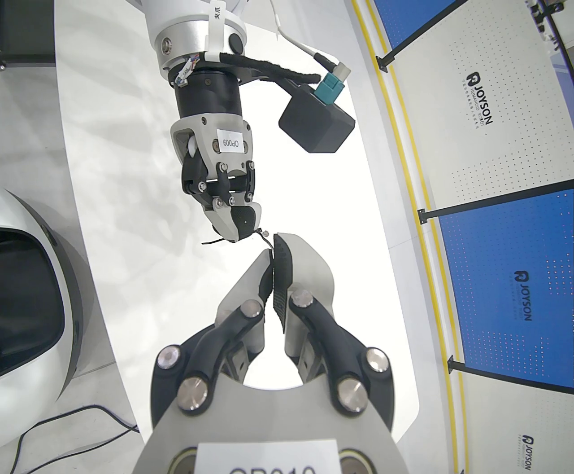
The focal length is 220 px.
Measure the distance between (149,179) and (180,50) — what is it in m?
0.189

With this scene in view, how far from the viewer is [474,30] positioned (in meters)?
1.120

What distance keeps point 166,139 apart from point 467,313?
7.238 feet

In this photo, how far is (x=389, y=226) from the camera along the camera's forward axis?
1451mm

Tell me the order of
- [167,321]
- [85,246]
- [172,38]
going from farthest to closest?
[167,321] → [85,246] → [172,38]

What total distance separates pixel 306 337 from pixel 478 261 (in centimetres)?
196.9

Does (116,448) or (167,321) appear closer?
(167,321)

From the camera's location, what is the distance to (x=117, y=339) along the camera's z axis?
252 millimetres

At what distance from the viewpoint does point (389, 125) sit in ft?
5.247

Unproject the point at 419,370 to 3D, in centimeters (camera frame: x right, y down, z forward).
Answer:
(102.0, 94.7, 150.8)

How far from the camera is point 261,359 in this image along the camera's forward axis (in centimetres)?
34.4

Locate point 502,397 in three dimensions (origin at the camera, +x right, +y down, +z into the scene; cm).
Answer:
(191.3, 134.1, 162.7)

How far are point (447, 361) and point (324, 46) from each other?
255.4cm

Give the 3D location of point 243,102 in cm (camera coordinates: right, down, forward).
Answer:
(-6.2, -24.1, 37.9)

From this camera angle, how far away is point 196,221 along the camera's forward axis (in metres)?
0.319

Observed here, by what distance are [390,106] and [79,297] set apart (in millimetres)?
2071

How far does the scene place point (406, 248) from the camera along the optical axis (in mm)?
1525

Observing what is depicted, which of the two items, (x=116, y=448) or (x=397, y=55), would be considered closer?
(x=116, y=448)

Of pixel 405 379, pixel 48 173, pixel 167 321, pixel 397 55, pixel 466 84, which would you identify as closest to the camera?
pixel 167 321

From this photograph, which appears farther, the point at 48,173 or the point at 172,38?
the point at 48,173

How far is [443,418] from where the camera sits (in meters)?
1.671

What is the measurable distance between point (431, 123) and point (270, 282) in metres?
1.976

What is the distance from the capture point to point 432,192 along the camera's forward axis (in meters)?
1.599
